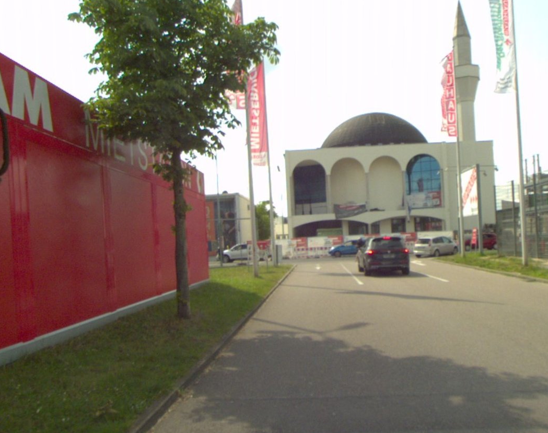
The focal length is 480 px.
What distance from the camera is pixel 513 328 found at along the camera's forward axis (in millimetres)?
7692

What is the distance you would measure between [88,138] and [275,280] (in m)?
11.4

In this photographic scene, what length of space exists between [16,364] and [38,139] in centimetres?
290

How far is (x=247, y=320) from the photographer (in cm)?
990

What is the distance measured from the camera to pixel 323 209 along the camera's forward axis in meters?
58.4

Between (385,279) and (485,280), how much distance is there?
11.4 ft

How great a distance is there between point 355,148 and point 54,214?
158 ft

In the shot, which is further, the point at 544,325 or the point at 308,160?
the point at 308,160

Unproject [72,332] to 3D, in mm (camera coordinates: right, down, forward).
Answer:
(-2879, 1707, 7151)

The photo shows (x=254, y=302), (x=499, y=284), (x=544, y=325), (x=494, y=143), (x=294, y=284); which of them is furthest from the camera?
(x=494, y=143)

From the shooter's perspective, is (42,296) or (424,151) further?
(424,151)

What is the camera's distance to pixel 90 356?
6455mm

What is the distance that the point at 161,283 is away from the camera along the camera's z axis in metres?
11.1

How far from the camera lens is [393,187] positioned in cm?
5378

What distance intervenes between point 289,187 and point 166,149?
148ft

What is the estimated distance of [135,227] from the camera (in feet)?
32.0

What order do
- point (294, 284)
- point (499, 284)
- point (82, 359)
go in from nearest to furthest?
point (82, 359)
point (499, 284)
point (294, 284)

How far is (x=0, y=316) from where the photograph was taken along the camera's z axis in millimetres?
5669

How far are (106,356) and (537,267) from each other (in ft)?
53.9

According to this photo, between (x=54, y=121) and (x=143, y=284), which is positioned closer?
(x=54, y=121)

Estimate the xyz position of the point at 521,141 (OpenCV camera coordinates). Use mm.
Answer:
(9689, -2916, 17793)

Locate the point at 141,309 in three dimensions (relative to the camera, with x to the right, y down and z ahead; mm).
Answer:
(-2610, 1910, 9848)

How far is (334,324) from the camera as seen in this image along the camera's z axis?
8866 millimetres
